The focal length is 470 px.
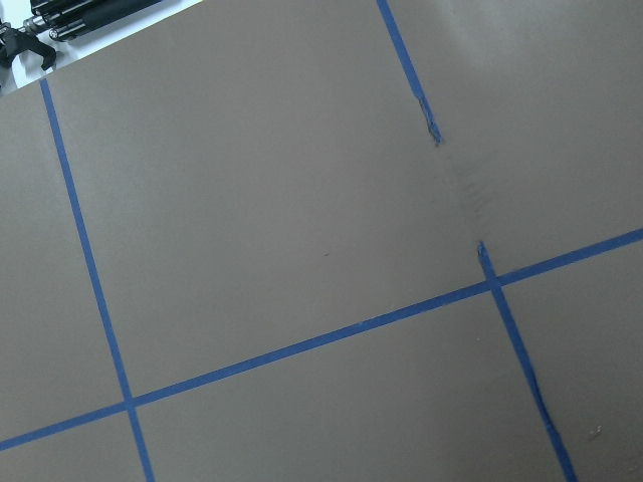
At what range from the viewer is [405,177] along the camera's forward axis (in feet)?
1.536

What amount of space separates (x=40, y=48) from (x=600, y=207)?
72.8cm

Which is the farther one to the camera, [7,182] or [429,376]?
[7,182]

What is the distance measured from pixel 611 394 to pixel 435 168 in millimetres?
261

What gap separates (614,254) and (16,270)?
639 mm

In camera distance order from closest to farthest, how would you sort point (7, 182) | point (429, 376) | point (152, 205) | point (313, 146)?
1. point (429, 376)
2. point (313, 146)
3. point (152, 205)
4. point (7, 182)

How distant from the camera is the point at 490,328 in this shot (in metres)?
0.443

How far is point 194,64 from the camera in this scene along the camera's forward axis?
0.523 meters

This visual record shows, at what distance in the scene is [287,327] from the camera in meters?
0.481

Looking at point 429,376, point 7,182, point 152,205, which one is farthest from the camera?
point 7,182

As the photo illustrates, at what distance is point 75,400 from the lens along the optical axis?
52.2 centimetres

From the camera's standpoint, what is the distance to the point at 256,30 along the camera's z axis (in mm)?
511

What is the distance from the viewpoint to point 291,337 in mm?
479

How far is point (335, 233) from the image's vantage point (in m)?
0.478

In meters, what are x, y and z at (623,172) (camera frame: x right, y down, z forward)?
(0.278, -0.066, 0.430)

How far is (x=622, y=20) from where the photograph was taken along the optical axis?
0.438 m

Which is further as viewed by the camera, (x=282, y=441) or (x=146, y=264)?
(x=146, y=264)

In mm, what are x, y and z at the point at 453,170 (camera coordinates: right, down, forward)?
(129, -72, 460)

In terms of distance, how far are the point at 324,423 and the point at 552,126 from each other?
1.195 feet

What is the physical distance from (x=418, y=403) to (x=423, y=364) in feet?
0.124

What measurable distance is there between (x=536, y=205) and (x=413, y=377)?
20.1 cm

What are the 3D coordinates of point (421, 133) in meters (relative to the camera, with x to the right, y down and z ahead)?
(0.100, -0.111, 0.468)

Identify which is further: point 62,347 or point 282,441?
point 62,347
